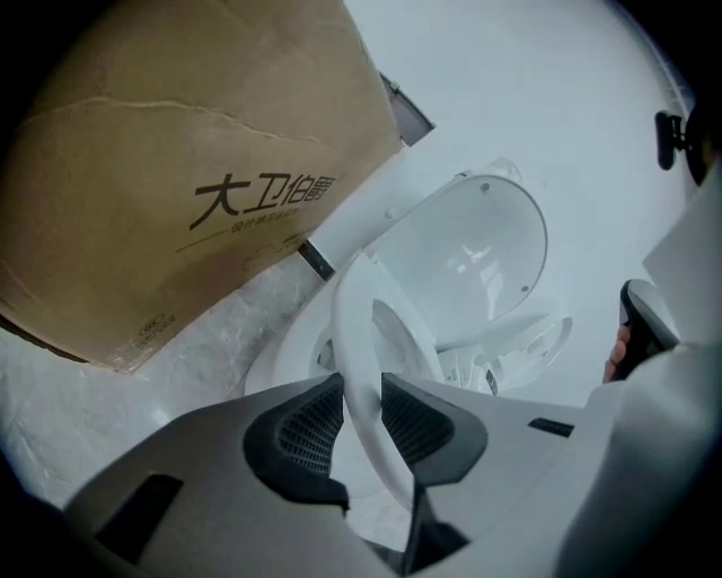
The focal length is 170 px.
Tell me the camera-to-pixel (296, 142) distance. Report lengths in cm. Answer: 17.7 centimetres
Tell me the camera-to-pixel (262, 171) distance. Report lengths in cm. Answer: 17.9 centimetres
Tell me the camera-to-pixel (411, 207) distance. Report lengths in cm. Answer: 58.8 centimetres
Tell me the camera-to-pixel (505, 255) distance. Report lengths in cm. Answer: 32.8 centimetres
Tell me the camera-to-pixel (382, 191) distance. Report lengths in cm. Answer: 58.3 centimetres
